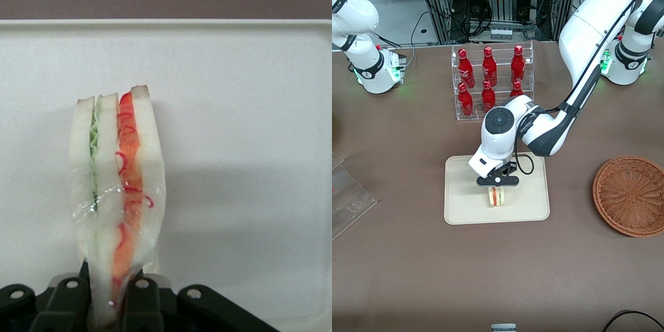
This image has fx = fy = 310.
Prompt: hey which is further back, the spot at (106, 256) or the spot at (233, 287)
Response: The spot at (233, 287)

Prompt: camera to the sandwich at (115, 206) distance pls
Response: 5.7in

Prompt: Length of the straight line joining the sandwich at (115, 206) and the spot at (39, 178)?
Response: 4.5in

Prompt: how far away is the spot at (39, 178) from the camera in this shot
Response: 9.1in

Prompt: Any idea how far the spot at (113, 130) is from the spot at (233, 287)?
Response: 7.1in

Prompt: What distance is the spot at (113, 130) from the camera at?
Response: 6.8in

